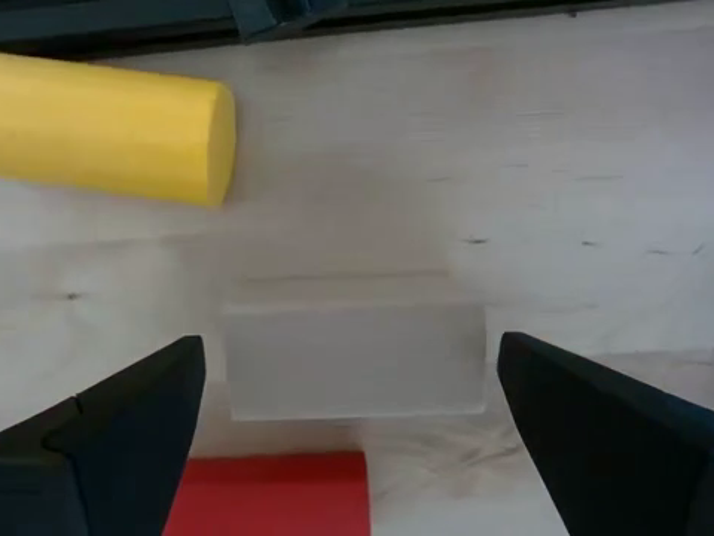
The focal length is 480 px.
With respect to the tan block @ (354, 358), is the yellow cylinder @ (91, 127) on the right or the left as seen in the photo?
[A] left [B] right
[A] left
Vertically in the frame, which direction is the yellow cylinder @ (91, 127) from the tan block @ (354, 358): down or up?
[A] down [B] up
[B] up
